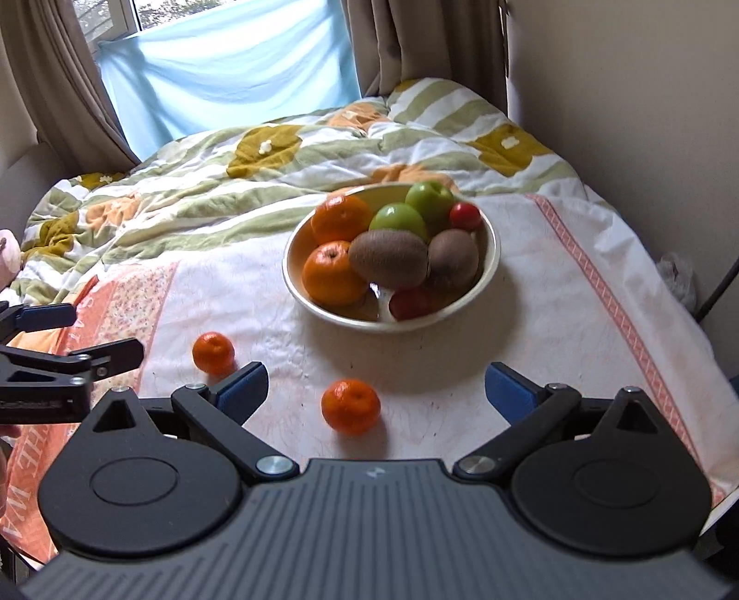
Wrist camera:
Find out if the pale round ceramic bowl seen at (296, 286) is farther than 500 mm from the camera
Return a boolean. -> false
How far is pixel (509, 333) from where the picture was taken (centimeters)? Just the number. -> 26.9
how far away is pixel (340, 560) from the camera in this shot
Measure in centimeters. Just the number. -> 3.5
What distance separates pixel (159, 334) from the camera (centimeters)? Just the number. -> 31.8
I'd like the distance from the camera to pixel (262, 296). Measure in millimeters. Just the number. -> 338
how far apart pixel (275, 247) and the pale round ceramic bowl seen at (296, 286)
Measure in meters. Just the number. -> 0.119
